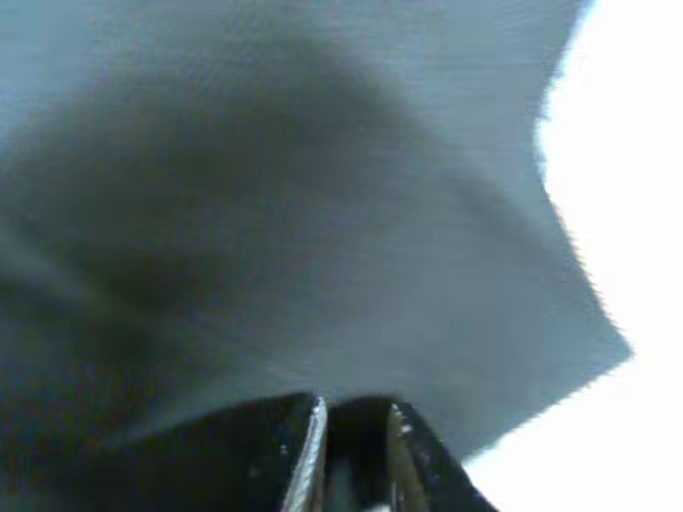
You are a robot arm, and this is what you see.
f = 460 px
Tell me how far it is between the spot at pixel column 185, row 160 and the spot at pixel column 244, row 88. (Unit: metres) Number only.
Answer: 0.027
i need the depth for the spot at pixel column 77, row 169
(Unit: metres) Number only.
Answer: 0.128
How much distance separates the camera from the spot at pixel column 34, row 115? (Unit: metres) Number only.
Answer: 0.127
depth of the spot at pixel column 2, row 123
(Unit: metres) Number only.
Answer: 0.126
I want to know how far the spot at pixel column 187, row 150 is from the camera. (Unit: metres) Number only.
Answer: 0.132
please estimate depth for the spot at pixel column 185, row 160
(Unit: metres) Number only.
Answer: 0.132
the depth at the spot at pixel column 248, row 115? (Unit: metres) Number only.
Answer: 0.136
